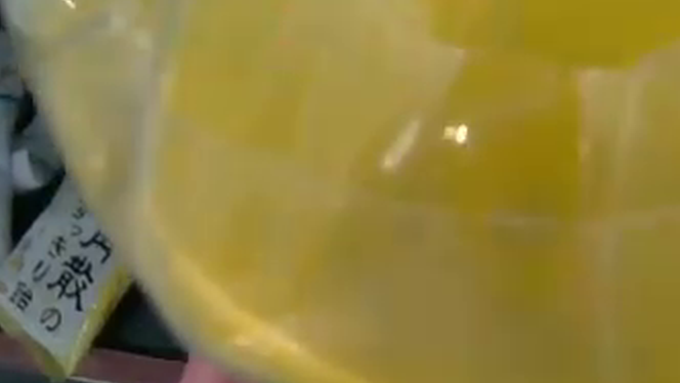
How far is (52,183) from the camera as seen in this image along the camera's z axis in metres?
0.602

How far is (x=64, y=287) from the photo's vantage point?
505mm

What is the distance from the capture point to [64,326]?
0.489 m

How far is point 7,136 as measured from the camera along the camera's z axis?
599 mm

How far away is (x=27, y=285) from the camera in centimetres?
52.5

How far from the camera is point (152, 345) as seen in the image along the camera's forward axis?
1.575 feet

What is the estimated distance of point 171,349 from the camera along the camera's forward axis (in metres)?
0.476
